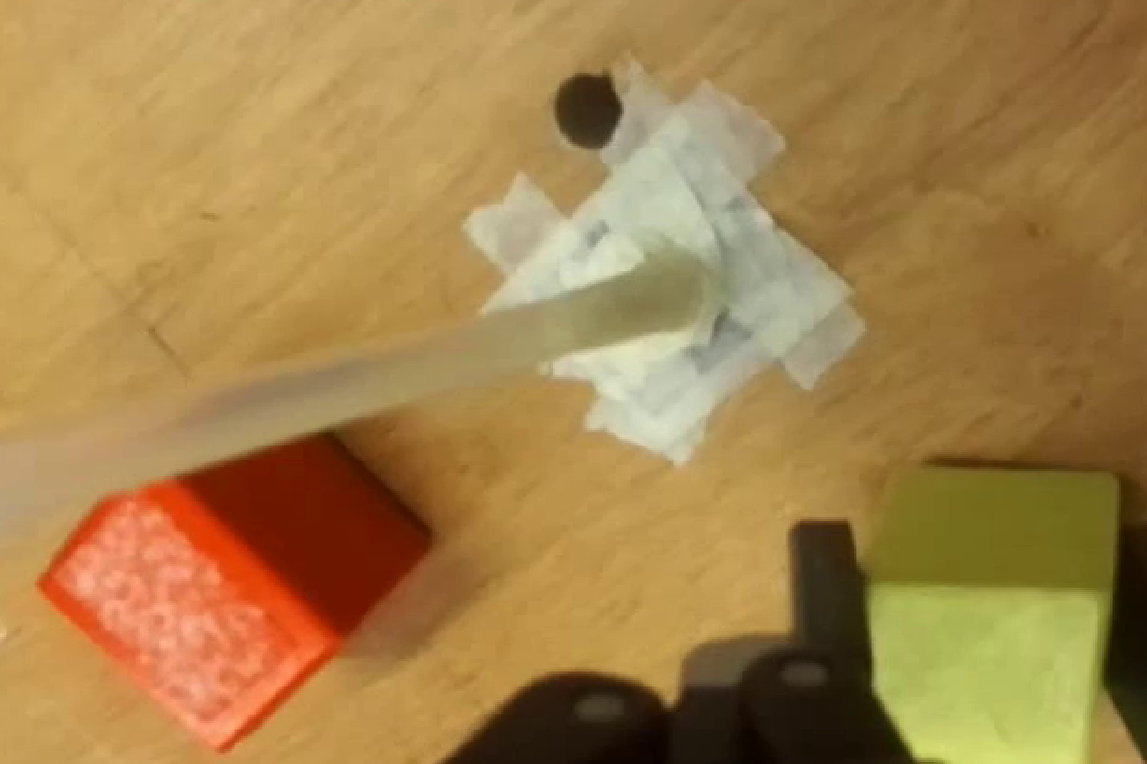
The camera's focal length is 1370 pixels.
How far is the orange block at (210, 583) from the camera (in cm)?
19.6
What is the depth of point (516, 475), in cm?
20.2
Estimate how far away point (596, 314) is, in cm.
15.9
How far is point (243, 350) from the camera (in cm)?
20.5
